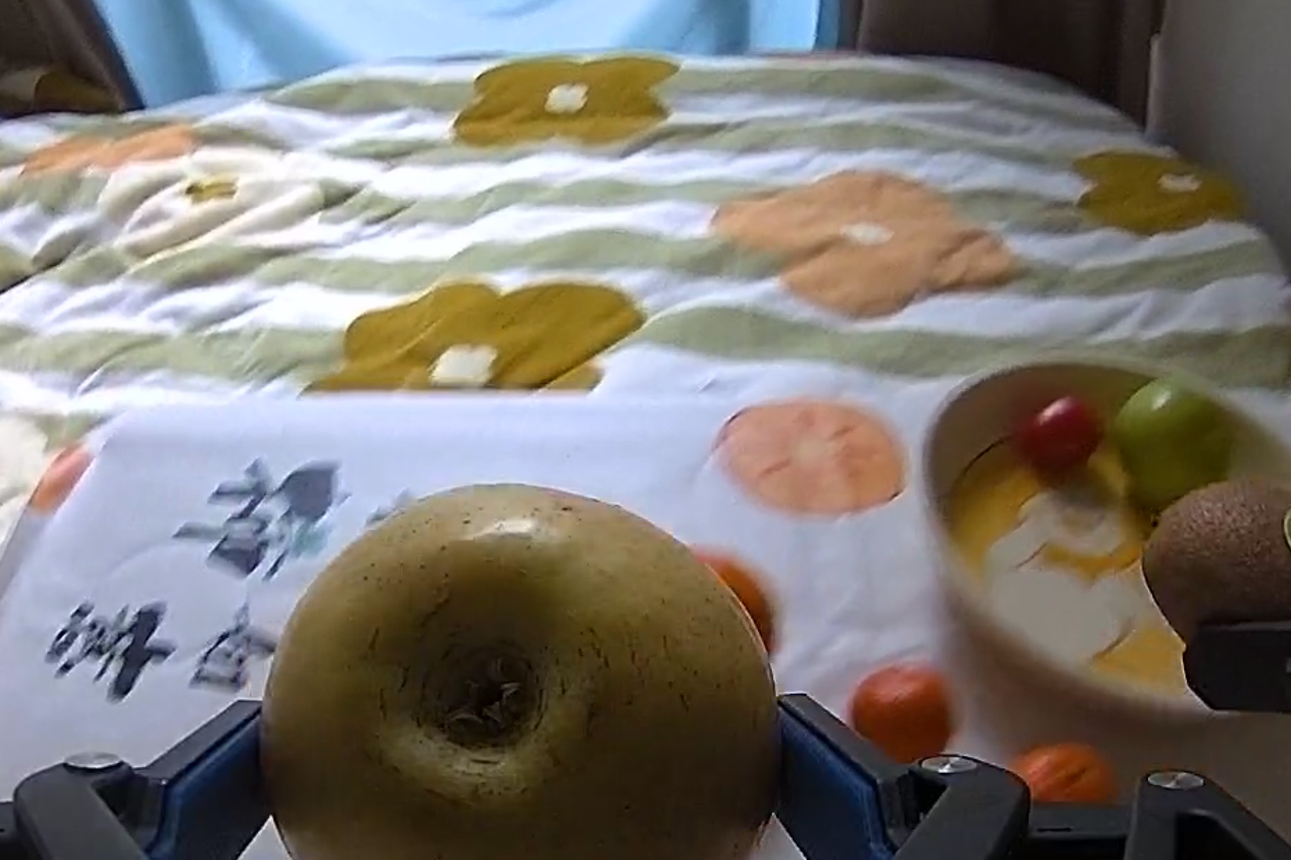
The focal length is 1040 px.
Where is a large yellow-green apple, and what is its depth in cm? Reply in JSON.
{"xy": [521, 735], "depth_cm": 11.0}
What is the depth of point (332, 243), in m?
1.026
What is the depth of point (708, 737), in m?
0.113
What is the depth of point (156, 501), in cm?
44.7
